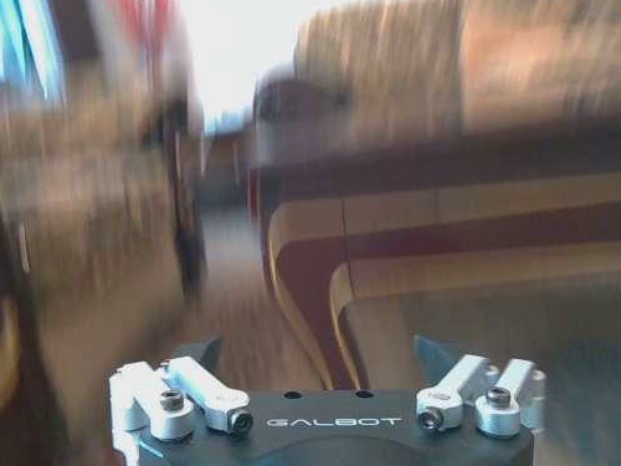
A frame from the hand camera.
I need the actual distance from point (62, 237) to point (437, 167), not the on-screen one.
564 mm.
Estimate the distance from the camera to point (437, 167).
504 mm.
camera to point (384, 206) distance pls
542 mm.
For this image, determine the depth of point (579, 190).
517 mm.
Can you tell how far point (303, 293) is from the camera?
586 mm.
